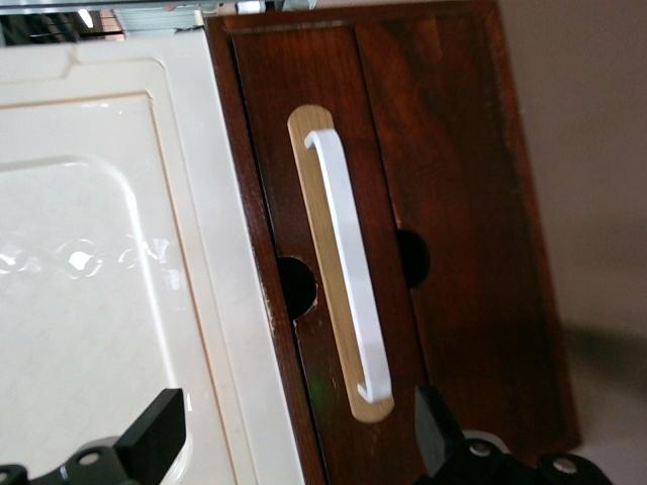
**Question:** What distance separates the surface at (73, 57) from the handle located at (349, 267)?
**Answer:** 195 mm.

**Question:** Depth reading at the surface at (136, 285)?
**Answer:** 227 mm.

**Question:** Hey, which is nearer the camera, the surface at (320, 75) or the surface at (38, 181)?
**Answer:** The surface at (38, 181).

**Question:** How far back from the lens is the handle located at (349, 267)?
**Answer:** 219 mm.

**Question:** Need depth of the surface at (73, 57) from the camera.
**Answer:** 219 mm.

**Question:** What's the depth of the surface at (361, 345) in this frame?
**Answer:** 222 mm.

